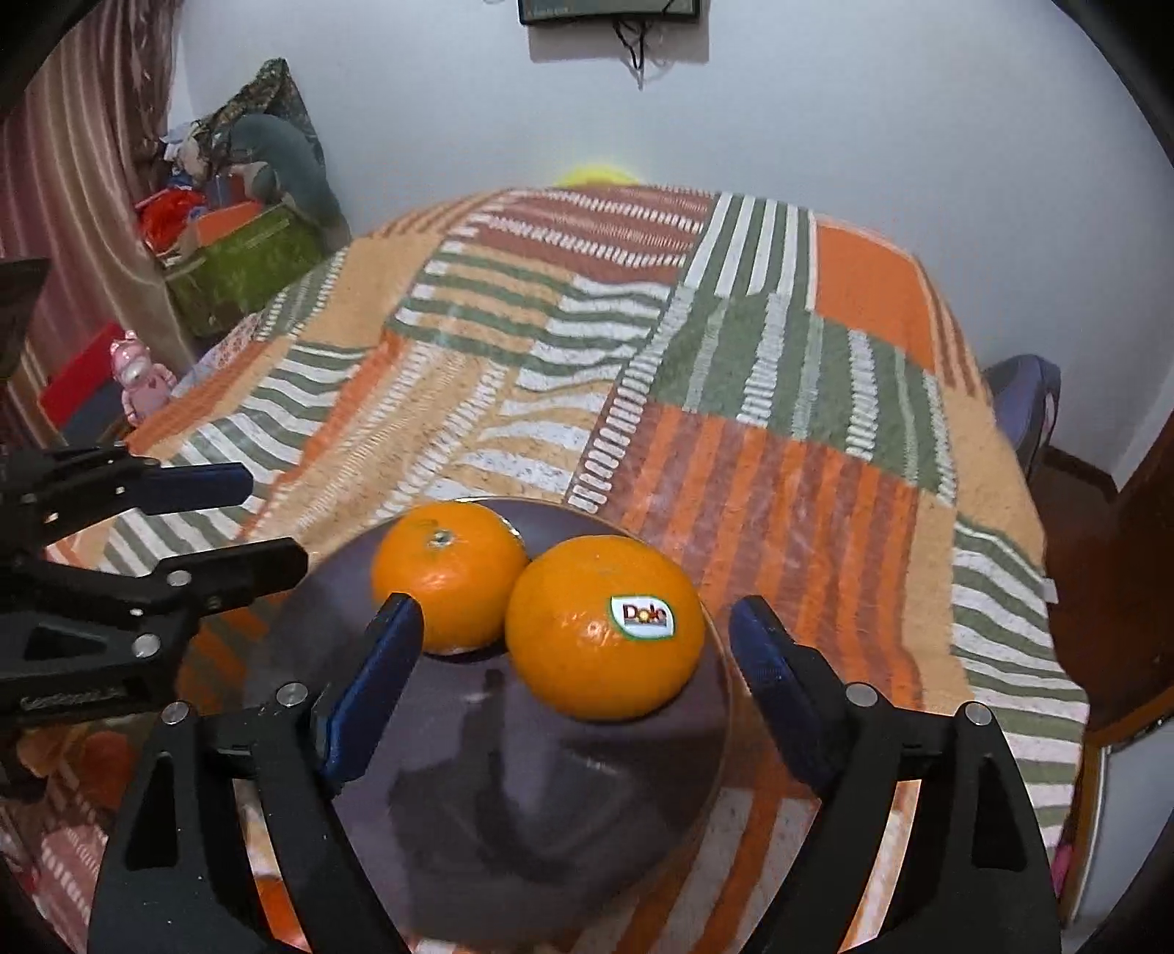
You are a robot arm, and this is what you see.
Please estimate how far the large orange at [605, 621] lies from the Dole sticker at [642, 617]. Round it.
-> 0.01 m
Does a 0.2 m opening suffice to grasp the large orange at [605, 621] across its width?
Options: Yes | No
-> Yes
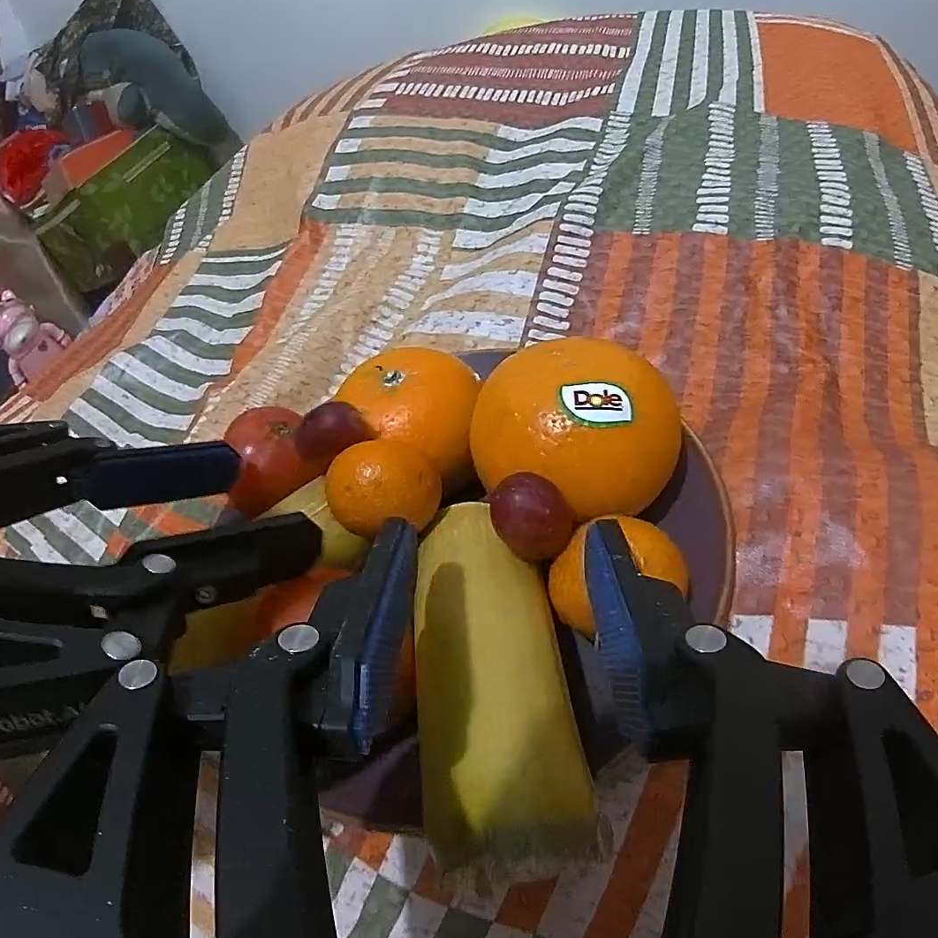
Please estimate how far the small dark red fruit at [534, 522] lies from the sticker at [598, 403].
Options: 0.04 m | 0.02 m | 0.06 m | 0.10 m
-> 0.04 m
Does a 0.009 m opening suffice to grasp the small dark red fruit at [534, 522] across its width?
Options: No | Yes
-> No
